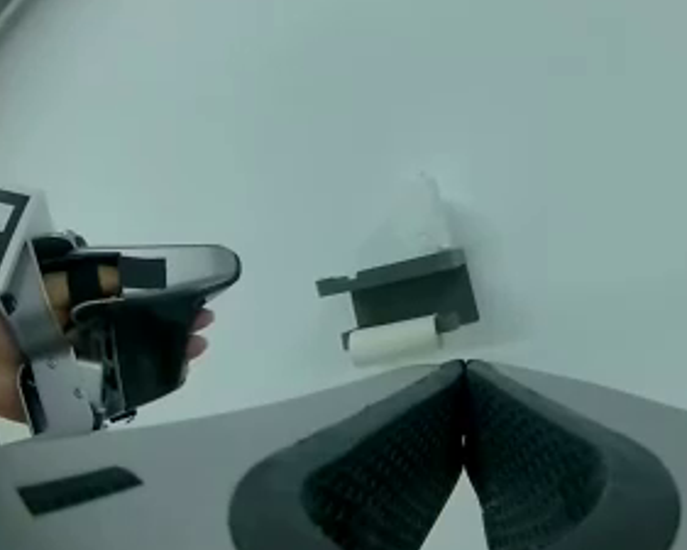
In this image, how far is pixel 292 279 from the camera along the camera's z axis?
1.928ft

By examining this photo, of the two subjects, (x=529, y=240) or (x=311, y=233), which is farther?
(x=311, y=233)

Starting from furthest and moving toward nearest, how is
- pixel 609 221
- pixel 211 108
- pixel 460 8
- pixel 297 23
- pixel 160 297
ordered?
pixel 211 108, pixel 297 23, pixel 460 8, pixel 609 221, pixel 160 297

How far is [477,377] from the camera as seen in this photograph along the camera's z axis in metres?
0.105

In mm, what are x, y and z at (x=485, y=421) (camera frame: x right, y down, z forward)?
(39, 45, 103)

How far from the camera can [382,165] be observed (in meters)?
0.511

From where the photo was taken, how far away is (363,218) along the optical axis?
0.529 metres

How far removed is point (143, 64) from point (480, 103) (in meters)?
0.778

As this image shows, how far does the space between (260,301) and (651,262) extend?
1.866 ft

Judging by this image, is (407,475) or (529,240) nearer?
(407,475)

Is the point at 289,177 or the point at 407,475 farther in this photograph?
the point at 289,177

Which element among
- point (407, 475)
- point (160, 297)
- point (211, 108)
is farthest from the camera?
point (211, 108)

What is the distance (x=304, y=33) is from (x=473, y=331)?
0.554 metres

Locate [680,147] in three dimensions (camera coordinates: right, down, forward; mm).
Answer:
(421, -147, 318)

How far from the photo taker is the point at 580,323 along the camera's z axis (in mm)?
402

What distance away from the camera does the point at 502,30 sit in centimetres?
41.7

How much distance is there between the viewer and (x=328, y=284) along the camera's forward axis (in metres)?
0.453

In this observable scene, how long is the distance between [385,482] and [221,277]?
176mm

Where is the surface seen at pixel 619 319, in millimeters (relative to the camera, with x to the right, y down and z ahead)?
(331, 72, 378)

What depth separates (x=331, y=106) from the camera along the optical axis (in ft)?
1.790

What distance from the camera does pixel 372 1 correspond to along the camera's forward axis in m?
0.508

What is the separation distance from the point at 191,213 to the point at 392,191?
38.3 cm

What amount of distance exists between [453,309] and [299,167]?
31.5 cm
